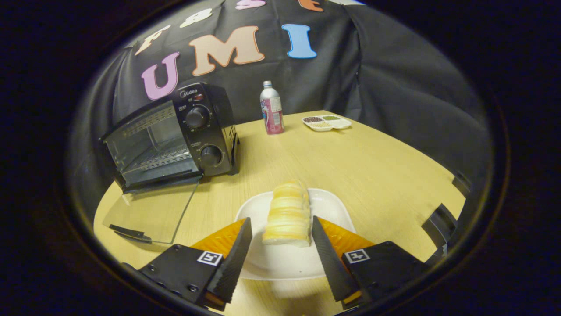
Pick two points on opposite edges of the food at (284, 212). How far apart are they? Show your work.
True size ~ 4.3 cm
Edges: (269, 212), (310, 214)
Size in the image = sqrt((310 - 269)**2 + (214 - 212)**2) = 41 px
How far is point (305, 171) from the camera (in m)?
0.27
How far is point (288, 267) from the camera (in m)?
0.11
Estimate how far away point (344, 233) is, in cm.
9.9
